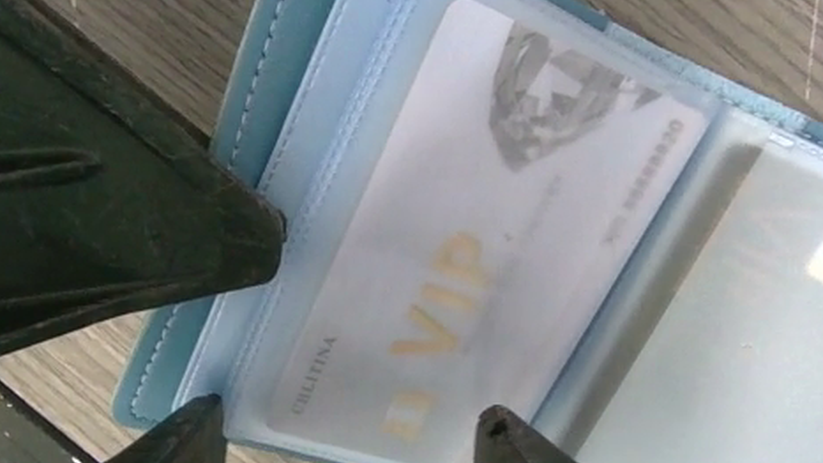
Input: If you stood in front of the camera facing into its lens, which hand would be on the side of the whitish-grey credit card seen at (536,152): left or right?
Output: left
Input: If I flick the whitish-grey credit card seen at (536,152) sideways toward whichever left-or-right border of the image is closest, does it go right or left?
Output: right
